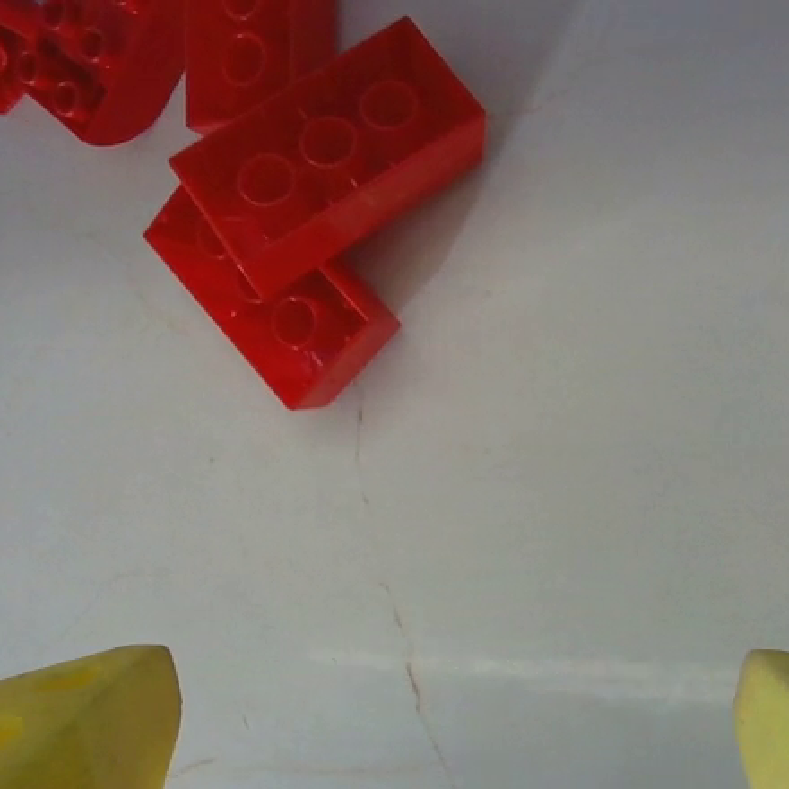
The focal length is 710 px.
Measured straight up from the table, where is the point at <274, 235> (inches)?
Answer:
Its height is 1.6 inches.
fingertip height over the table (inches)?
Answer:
I'd estimate 3.5 inches.
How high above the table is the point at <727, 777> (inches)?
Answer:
Its height is 0.0 inches.
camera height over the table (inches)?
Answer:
The camera is at 6.8 inches.
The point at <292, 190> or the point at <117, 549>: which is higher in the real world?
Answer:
The point at <292, 190> is higher.
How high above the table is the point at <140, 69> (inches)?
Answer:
Its height is 0.6 inches.
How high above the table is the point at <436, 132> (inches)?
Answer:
Its height is 0.9 inches.
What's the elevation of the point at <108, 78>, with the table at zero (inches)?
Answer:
Its height is 0.7 inches.
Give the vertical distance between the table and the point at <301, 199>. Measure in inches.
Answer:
It's 1.3 inches up.
